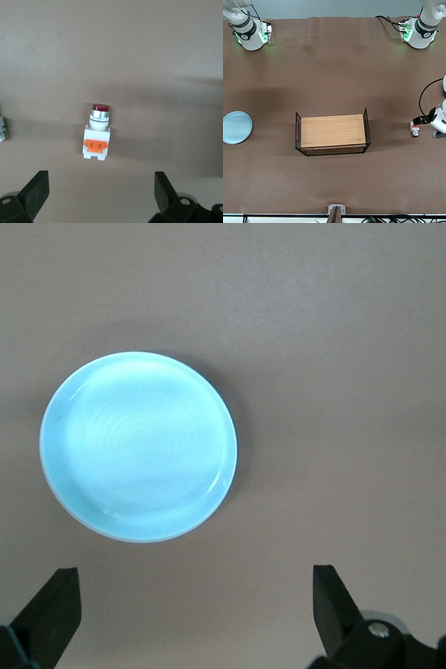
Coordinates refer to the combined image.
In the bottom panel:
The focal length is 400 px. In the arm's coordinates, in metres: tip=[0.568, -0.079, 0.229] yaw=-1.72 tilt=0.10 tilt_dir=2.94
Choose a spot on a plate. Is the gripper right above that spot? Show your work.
Plate: pixel (139, 446)
Where the gripper would land: (210, 441)
Error right in the picture ≈ -0.068 m
Error up in the picture ≈ -0.004 m
Picture right, in the arm's axes = (cos(yaw), sin(yaw)) = (cos(-1.72), sin(-1.72)) = (-0.149, -0.989)
Picture up, in the arm's axes = (-sin(yaw), cos(yaw)) = (0.989, -0.149)
Move = error right × picture right + error up × picture up = -0.068 × (-0.149, -0.989) + (-0.004) × (0.989, -0.149) = (0.006, 0.068) m
New position = tip + move = (0.568, -0.079) + (0.006, 0.068) = (0.574, -0.011) m
Distance to move = √(0.006² + 0.068²) = 0.068 m
Lined up (within 0.02 m)? 0.068 ≥ 0.02, so no
